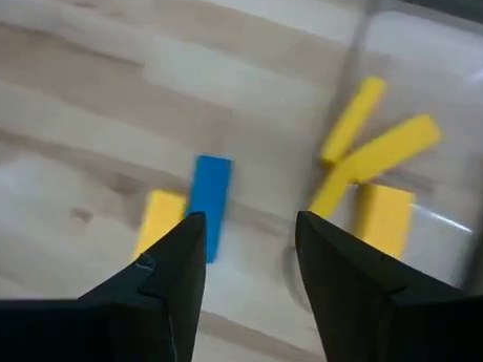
How far ahead of your fingertips is the yellow block located at x=348, y=126, counting only the way the gripper faces? Give it in millimeters. Answer in a sentence.
The forward distance from the fingertips along the tool axis to the yellow block located at x=348, y=126 is 171 millimeters.

The small rectangular blue block located at x=208, y=199: how far in front of the fingers, along the direction the hand points? Give it in millimeters. Answer in a sentence.
For the fingertips to be even with the small rectangular blue block located at x=208, y=199, the arm must advance 168 millimeters.

By how much, and which way, is the yellow block located at x=348, y=126 off to the side of the gripper? Give it in millimeters. Answer in a sentence.
In the left-right direction, the yellow block located at x=348, y=126 is displaced from the claw by 85 millimeters right.

